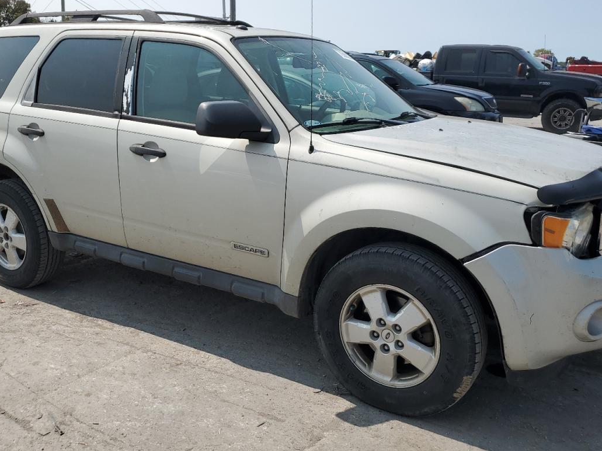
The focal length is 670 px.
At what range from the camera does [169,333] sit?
14.0 ft

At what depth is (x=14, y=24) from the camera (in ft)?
16.4

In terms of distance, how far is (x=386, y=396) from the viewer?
3.29 m

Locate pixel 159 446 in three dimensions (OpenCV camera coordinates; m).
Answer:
(-0.64, 0.99, 3.03)

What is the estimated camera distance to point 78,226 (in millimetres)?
4433

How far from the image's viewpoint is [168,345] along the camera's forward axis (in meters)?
4.08

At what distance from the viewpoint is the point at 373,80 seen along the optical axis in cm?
452

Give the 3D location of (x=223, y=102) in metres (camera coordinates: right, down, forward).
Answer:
(-0.39, -0.62, 3.37)

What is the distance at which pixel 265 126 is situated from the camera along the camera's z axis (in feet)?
11.7

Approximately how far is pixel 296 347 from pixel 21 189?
221cm

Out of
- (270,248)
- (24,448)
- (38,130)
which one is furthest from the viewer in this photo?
(38,130)

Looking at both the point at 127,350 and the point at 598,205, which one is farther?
the point at 127,350

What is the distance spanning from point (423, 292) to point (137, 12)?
270 centimetres

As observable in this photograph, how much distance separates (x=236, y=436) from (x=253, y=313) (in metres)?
1.53

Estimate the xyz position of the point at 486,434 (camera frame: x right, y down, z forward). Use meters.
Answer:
(0.88, 0.99, 3.21)

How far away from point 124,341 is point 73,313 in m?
0.65

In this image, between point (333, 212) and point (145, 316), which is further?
point (145, 316)

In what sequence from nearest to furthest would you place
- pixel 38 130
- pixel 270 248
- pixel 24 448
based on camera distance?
pixel 24 448
pixel 270 248
pixel 38 130

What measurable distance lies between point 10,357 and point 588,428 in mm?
3133

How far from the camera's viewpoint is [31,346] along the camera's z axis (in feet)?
13.2

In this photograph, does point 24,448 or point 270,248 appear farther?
point 270,248

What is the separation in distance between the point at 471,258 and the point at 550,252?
12.7 inches

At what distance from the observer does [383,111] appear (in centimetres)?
412
